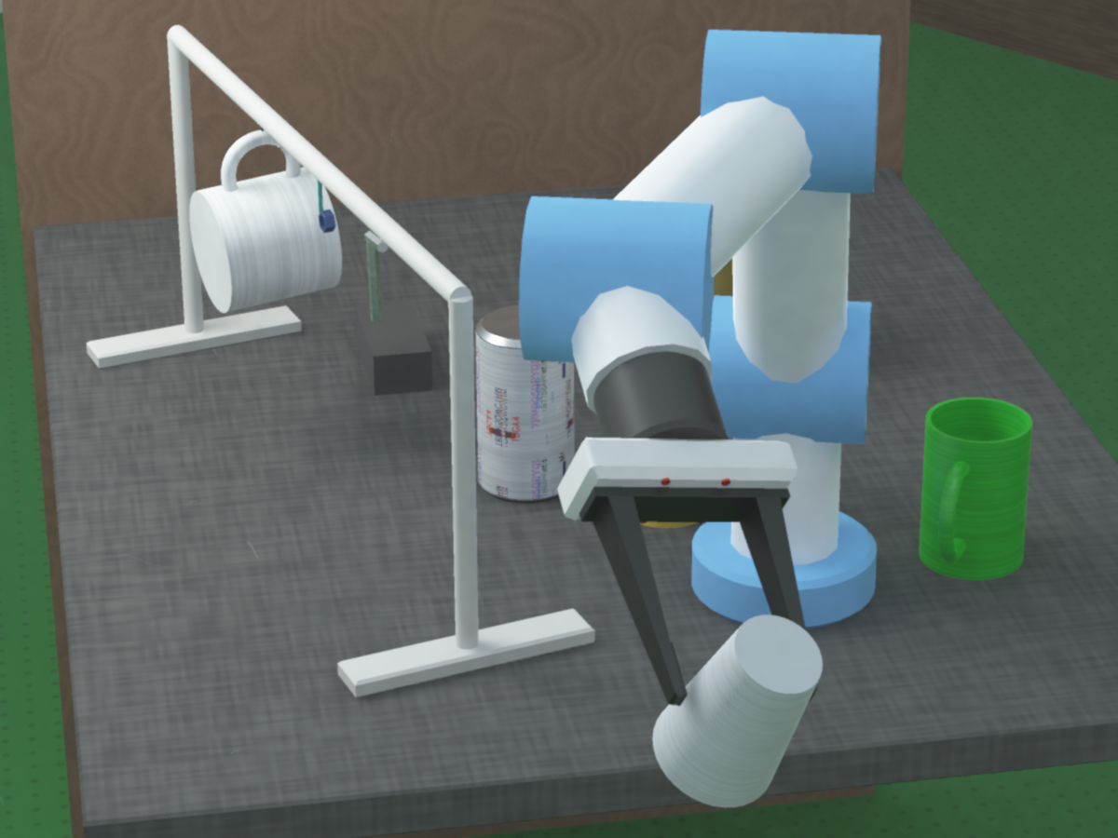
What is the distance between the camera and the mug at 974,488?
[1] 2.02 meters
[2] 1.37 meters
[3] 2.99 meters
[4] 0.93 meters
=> 1
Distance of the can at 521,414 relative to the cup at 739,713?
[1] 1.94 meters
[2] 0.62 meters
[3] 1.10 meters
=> 2
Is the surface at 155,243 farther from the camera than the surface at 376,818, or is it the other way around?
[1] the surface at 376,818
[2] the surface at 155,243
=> 2
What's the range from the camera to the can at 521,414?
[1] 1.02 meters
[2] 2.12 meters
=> 2
